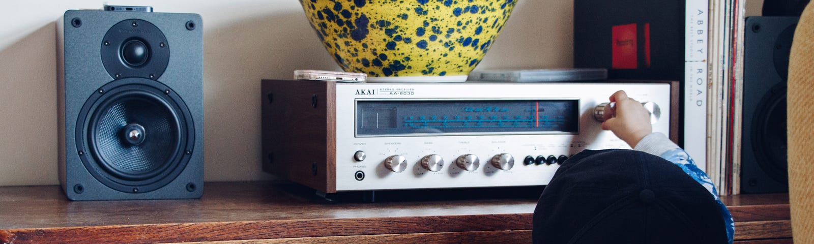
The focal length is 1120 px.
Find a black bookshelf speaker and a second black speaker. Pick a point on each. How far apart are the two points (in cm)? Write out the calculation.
Black bookshelf speaker: pixel (130, 105), depth ≈ 137.6 cm
Second black speaker: pixel (765, 104), depth ≈ 144.6 cm
Difference across the image ≈ 80.5 cm
Depth difference = 144.6 − 137.6 = 7.0 cm
Total distance = √(difference across the image² + depth difference²) = √(80.5² + 7.0²) = 80.8 cm
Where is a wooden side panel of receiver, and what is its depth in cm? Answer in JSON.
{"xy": [300, 132], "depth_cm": 137.2}
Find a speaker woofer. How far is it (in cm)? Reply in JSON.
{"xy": [135, 135], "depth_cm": 136.5}
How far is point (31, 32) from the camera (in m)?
1.533
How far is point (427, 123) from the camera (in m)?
1.335
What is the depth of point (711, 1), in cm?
141.0
